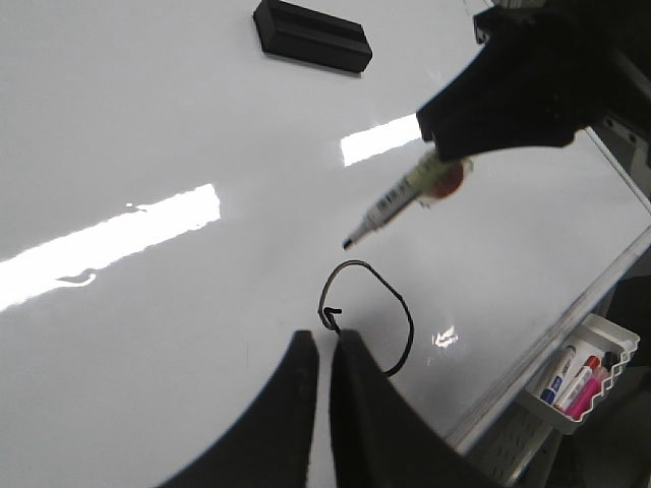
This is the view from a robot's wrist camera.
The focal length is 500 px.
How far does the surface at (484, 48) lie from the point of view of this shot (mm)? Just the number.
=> 275
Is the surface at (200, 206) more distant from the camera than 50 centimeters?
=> No.
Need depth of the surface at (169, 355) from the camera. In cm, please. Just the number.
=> 30.9
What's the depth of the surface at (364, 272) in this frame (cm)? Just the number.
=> 42.0
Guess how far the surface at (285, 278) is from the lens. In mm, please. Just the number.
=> 378
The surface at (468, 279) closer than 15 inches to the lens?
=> No.
